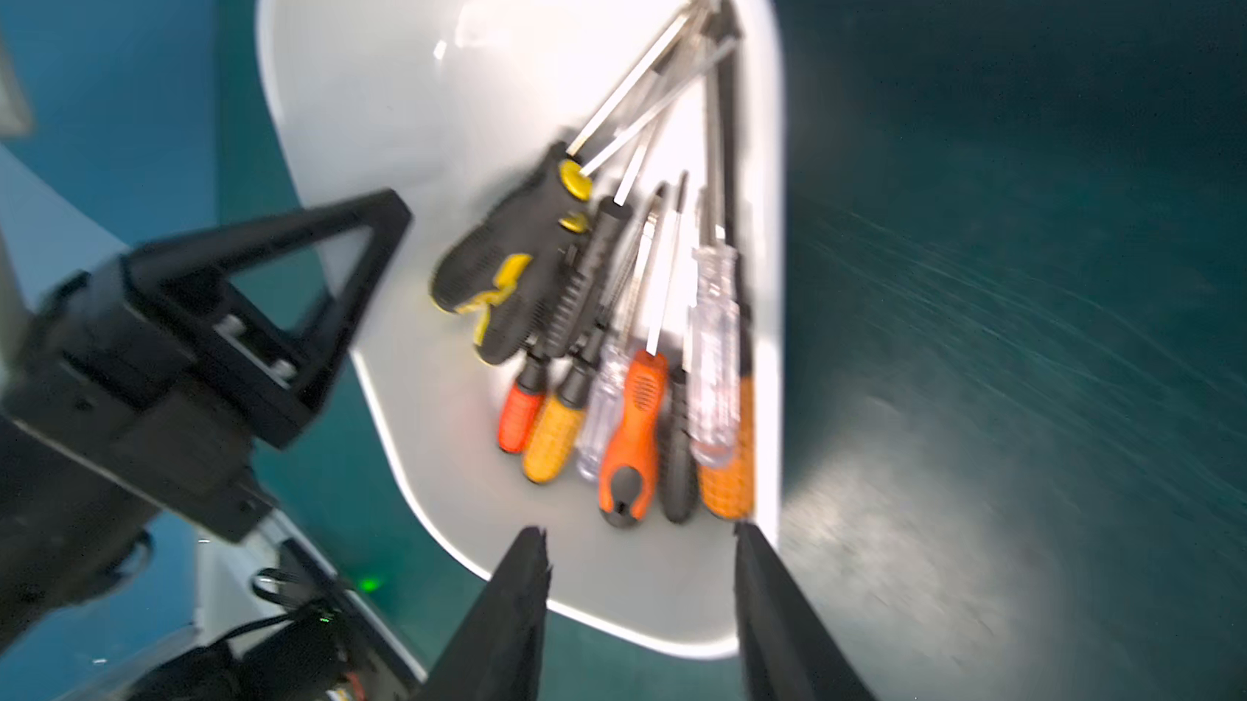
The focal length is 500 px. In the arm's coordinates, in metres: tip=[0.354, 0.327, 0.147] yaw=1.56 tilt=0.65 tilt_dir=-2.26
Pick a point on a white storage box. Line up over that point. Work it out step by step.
White storage box: pixel (458, 57)
Where the gripper would land: (749, 464)
Offset right in the image: about -0.113 m
Offset up in the image: about 0.128 m
Image right, in the arm's axes = (cos(yaw), sin(yaw)) = (cos(1.56), sin(1.56)) = (0.011, 1.000)
Image up, in the arm's axes = (-sin(yaw), cos(yaw)) = (-1.000, 0.011)
Move = offset right * image right + offset up * image up = -0.113 * (0.011, 1.000) + 0.128 * (-1.000, 0.011) = (-0.129, -0.112) m
New position = tip + move = (0.354, 0.327) + (-0.129, -0.112) = (0.225, 0.215) m
Distance to move = sqrt((-0.129)^2 + (-0.112)^2) = 0.171 m
Lined up already (within 0.02 m)? 0.171 >= 0.02, so no
